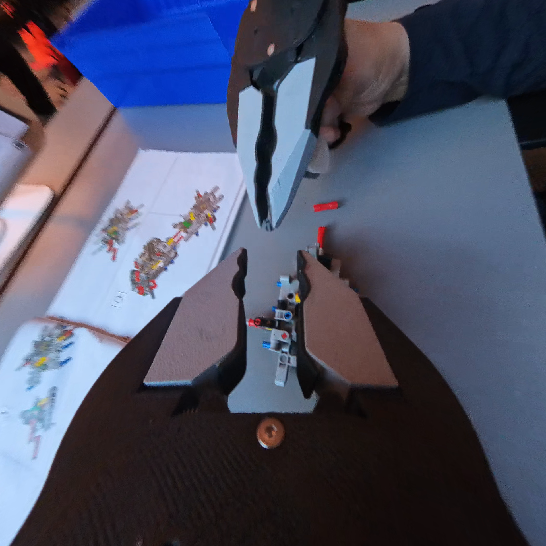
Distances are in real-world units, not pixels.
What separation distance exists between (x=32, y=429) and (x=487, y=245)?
0.436 meters

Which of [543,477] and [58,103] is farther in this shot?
[58,103]

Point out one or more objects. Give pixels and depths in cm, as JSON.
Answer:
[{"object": "grey table", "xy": [413, 280], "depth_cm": 19.5}, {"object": "loose red pin", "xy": [326, 206], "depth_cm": 23.7}, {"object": "blue bin", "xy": [148, 53], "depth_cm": 31.9}, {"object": "multicoloured brick assembly", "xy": [283, 325], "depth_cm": 18.5}, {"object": "open instruction booklet", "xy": [177, 206], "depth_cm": 28.9}]

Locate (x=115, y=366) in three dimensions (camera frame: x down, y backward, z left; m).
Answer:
(0.028, -0.067, 0.046)

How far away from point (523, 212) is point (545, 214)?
0.115 meters

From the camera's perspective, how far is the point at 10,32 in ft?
4.098

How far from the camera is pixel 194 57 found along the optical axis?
30.7 cm

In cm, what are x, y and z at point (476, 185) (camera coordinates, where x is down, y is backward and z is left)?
(-8.3, -21.6, -19.1)

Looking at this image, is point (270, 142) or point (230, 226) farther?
point (230, 226)

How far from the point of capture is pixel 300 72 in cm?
14.3

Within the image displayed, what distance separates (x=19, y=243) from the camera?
33.9 centimetres

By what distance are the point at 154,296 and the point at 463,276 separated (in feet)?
0.947

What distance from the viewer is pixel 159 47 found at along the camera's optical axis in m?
0.307

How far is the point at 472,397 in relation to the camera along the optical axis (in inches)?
6.18

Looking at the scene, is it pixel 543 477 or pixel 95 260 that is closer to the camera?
pixel 543 477

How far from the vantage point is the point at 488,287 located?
0.181 m

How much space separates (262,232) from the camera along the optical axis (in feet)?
0.820

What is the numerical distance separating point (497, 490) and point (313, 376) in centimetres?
4.2
